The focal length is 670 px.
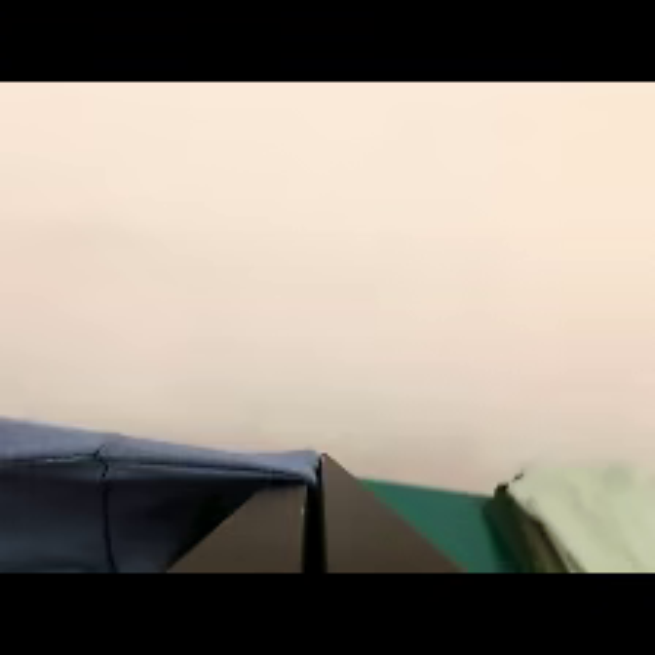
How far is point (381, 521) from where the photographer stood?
0.400 feet

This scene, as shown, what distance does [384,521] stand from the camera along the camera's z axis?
0.122 metres

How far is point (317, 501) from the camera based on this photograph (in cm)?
13.3

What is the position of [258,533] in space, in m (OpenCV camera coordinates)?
(-0.004, 0.029, 0.116)

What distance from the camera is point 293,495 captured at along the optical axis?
135 millimetres

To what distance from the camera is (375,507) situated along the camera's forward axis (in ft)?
0.423

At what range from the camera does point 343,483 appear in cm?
14.4

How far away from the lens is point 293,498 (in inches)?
5.27

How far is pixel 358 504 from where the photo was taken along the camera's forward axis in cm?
13.1

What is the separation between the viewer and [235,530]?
11.8 cm
